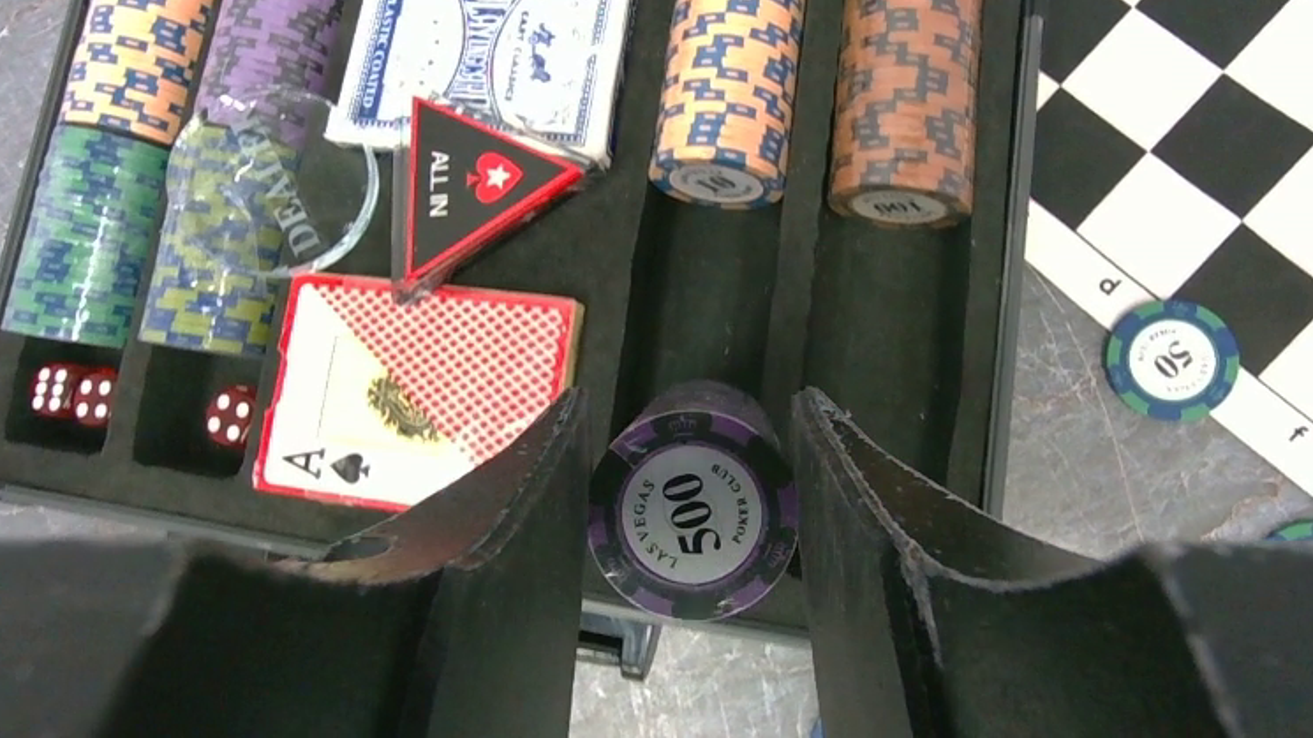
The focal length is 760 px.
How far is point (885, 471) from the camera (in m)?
0.10
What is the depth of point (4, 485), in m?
0.24
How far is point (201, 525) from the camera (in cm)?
23.1
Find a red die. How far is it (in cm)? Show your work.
Pixel: (231, 407)
Edges: (230, 388), (230, 444)
Apparent size = 444 - 388 = 56 px
Real size ≈ 1.8 cm
Distance from the camera = focal length * real size / apparent size = 760 * 1.8 / 56 = 24.4 cm
